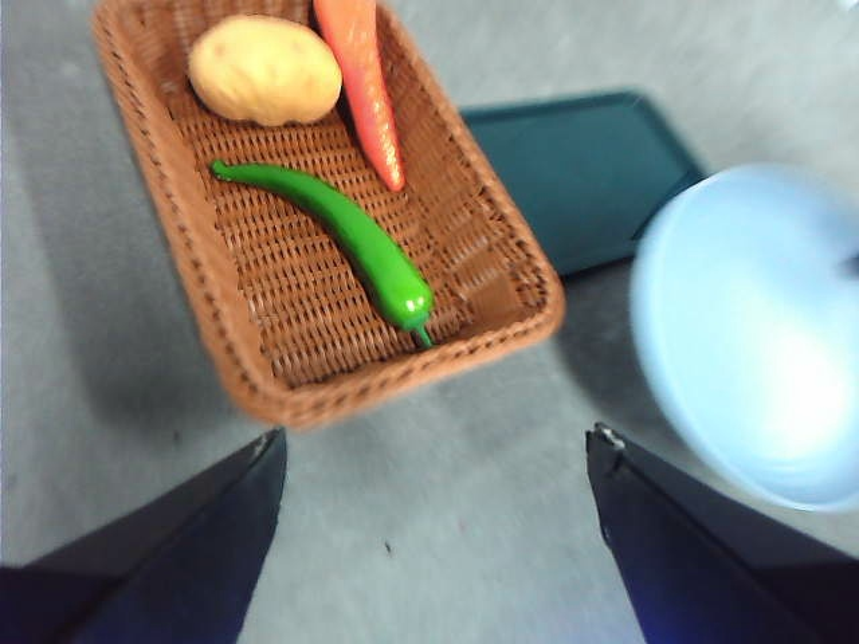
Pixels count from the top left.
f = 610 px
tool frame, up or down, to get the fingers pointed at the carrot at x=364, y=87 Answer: up
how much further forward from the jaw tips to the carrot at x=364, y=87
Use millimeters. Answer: ~308 millimeters
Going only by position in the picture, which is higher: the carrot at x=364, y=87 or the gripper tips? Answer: the carrot at x=364, y=87
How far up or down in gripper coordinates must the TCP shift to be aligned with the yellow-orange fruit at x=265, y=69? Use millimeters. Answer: up: 86 millimeters
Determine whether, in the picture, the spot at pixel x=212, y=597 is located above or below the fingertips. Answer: below
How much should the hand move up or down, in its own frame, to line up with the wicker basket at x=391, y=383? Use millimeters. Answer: down: 59 millimeters
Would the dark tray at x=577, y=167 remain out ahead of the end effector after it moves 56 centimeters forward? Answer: nope
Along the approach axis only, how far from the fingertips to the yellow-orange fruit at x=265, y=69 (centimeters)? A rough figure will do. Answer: ~28 centimeters
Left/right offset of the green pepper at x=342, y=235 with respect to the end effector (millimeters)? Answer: left: 57 millimeters
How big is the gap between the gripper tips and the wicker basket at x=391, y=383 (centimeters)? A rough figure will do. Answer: ~16 centimeters
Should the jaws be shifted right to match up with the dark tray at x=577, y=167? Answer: yep
